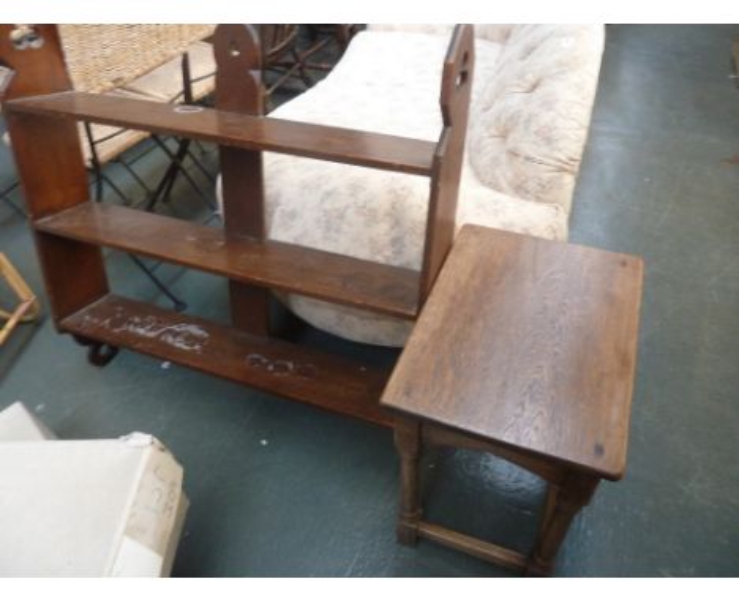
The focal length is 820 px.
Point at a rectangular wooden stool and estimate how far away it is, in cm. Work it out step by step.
Position in the image: (521, 374)
Edge pixels: (477, 554), (553, 242)
Span in pixels = sqrt((553 - 477)**2 + (554 - 242)**2) = 321 px
Actual span ~ 55.9 cm
Distance from the camera = focal length * actual span / span in pixels = 820 * 55.9 / 321 = 142.8 cm
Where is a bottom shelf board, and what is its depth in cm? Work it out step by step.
Position in the image: (236, 357)
Edge pixels: (62, 319), (390, 417)
Span in pixels = sqrt((390 - 62)**2 + (417 - 319)**2) = 342 px
Actual span ~ 78.1 cm
Distance from the camera = focal length * actual span / span in pixels = 820 * 78.1 / 342 = 187.3 cm
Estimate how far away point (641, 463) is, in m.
1.80
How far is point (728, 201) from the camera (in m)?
2.74
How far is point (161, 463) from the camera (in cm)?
147.9
